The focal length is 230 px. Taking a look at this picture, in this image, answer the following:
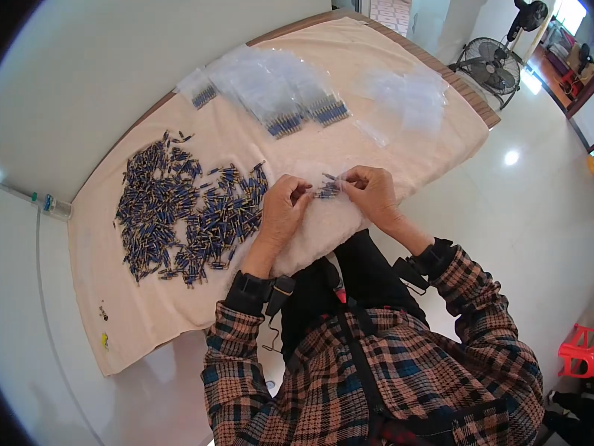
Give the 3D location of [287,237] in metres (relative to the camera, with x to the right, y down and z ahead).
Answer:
(-0.015, 0.022, 0.357)

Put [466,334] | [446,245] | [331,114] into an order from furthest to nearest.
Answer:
1. [331,114]
2. [446,245]
3. [466,334]

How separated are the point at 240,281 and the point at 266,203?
0.421 feet

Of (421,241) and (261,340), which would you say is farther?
(261,340)

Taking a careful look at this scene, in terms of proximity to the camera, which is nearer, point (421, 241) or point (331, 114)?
point (421, 241)

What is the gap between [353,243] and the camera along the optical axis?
0.680 meters

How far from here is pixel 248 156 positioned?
0.450 metres

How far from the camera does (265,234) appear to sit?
35.0 cm

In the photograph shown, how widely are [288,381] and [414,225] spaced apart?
3.408ft

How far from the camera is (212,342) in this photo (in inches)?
12.01

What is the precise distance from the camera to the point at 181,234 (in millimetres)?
439

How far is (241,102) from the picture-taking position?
1.528 ft

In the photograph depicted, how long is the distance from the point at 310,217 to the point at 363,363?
25.0cm

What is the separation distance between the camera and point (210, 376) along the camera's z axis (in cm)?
26.8

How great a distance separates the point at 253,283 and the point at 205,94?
0.514 m

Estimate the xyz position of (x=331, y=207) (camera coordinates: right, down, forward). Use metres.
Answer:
(0.059, -0.026, 0.390)

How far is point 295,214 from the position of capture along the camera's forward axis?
1.178ft

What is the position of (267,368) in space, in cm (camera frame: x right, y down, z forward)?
(-18.0, 83.0, 111.3)

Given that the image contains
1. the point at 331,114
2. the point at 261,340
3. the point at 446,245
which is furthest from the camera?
the point at 261,340

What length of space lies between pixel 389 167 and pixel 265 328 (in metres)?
1.361

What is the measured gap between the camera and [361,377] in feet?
0.676

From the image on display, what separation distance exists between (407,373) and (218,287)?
0.340 meters
